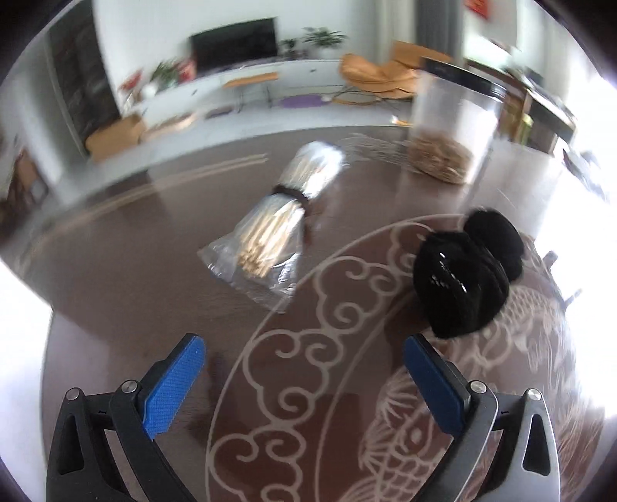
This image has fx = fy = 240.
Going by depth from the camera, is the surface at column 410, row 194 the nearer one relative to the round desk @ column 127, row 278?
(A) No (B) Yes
A
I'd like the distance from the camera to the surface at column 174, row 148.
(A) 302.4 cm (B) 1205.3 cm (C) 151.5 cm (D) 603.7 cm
C
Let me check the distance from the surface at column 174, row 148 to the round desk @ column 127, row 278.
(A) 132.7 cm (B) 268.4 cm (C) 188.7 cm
C
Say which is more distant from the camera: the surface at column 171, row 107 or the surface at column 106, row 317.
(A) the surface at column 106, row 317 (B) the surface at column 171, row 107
B
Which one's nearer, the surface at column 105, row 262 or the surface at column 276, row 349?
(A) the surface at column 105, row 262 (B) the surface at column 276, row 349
B
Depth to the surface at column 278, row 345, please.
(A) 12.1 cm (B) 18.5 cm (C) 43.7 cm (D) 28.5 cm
A
